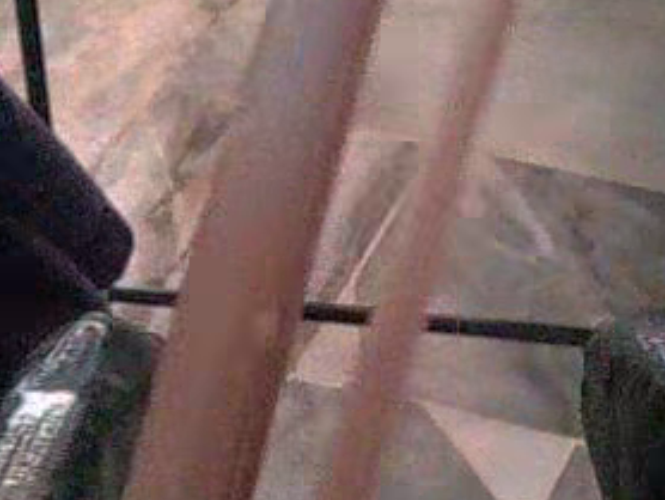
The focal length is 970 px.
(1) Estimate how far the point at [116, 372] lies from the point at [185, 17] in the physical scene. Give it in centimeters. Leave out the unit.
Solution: 104.1
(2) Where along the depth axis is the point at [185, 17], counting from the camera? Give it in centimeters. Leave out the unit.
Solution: 107.5
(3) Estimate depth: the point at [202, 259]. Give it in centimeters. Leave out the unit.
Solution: 6.6
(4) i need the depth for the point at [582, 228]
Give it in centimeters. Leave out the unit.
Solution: 92.6
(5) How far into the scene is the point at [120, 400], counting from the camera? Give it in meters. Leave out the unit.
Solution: 0.077
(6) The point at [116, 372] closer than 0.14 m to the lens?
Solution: yes
